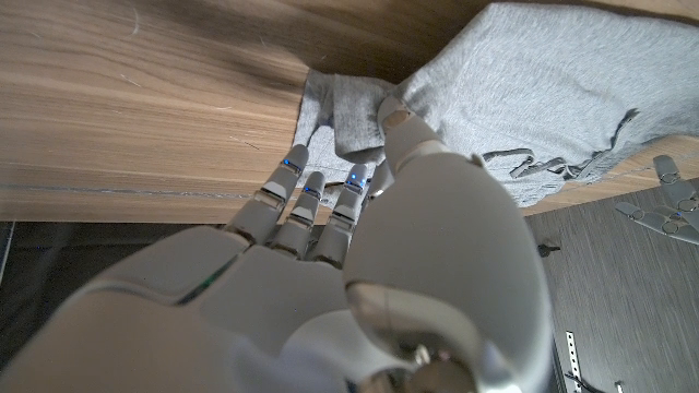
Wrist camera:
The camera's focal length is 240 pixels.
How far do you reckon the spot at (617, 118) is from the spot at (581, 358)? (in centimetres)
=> about 208.4 cm
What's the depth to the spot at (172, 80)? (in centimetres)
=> about 18.4 cm
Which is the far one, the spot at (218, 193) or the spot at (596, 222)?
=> the spot at (596, 222)
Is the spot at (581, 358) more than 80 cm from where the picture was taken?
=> yes
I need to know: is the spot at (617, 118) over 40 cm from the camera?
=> no
